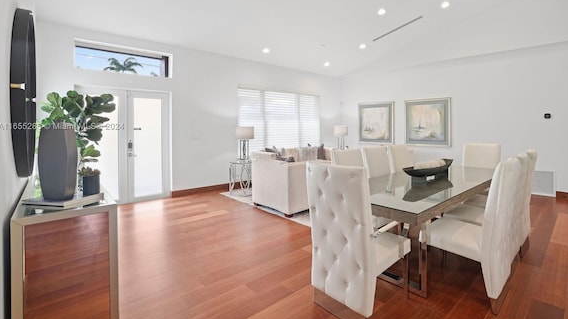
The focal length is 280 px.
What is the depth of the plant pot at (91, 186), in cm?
172.3
